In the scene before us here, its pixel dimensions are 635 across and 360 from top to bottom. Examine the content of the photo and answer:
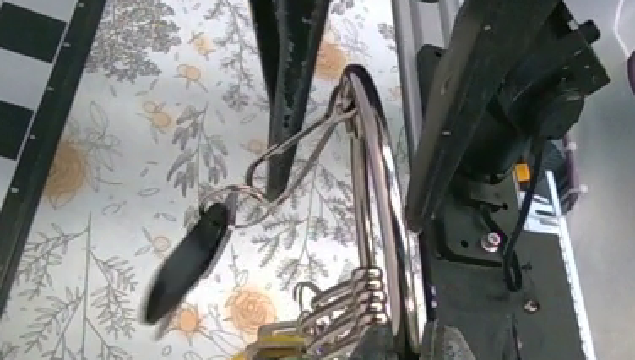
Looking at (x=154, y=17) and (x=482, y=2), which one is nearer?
(x=482, y=2)

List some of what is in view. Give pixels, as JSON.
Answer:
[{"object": "black-headed key", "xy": [186, 261]}, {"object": "big wire ring", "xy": [382, 201]}]

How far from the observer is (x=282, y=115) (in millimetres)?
186

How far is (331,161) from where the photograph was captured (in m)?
0.511

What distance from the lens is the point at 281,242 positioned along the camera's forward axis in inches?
18.11

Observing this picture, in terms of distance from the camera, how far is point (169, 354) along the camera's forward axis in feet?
1.297

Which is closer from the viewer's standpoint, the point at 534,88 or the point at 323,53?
the point at 534,88

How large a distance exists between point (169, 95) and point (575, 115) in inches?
10.32

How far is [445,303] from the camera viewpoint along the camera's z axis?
0.474 metres

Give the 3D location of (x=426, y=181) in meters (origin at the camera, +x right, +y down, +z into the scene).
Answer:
(0.029, 0.001, 0.193)

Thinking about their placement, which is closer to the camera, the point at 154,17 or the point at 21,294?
the point at 21,294

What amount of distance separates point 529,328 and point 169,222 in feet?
0.811

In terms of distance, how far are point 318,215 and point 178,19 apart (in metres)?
0.173

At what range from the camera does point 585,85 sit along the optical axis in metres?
0.446

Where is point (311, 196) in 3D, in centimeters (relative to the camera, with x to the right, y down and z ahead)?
(-0.2, 1.2, 48.7)

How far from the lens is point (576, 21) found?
432 millimetres

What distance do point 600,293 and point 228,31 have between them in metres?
0.337

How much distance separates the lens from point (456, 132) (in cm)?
18.7
